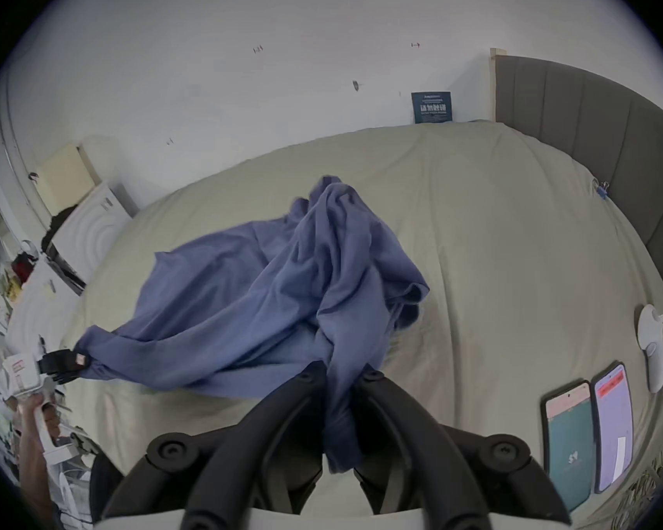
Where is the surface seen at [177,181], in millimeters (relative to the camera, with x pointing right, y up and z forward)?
(-916, 502, 1049)

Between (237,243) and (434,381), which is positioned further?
(237,243)

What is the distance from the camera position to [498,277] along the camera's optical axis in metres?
0.228

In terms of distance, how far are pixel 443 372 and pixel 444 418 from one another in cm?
4.8

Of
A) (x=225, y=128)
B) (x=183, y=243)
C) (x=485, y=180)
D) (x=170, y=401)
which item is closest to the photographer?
(x=170, y=401)

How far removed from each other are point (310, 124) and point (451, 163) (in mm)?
681

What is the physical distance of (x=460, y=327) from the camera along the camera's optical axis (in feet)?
0.686

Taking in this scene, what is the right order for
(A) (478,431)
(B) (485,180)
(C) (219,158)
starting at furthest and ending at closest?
(C) (219,158) → (B) (485,180) → (A) (478,431)

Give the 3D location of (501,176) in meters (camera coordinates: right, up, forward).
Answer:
(0.352, 0.189, 0.346)

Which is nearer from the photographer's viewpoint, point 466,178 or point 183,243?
point 466,178

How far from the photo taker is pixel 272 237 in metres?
0.358

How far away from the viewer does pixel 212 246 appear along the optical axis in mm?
398

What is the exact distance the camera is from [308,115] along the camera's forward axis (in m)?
0.813

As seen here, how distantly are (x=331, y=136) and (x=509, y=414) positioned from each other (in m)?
0.953

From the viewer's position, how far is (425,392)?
18.0 cm

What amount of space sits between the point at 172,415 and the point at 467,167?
695 millimetres

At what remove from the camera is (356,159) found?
21.45 inches

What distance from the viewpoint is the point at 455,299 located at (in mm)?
231

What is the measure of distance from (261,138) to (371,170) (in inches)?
27.47

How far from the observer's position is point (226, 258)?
1.203ft

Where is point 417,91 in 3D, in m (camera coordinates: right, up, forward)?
(0.348, 0.725, 0.689)

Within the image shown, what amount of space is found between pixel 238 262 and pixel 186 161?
3.441 feet

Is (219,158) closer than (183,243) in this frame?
No
